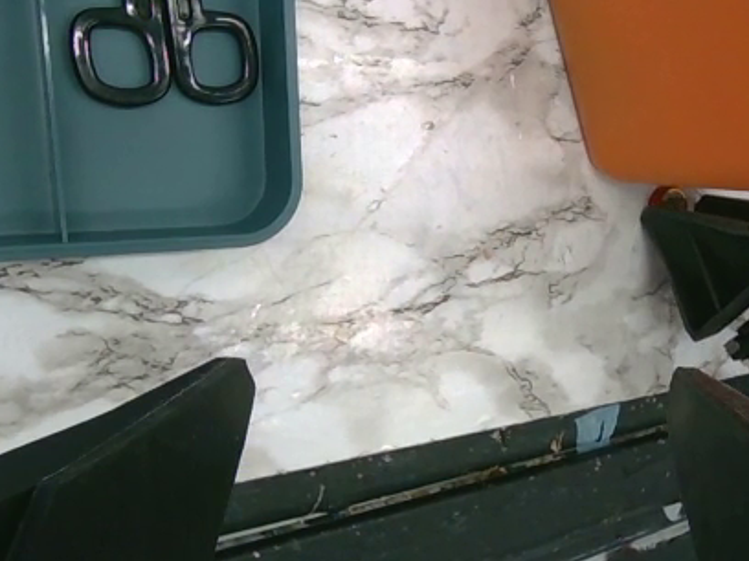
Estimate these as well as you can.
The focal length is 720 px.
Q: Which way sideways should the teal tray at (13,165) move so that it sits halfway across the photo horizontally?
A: Right.
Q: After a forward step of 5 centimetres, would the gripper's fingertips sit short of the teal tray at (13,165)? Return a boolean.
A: True
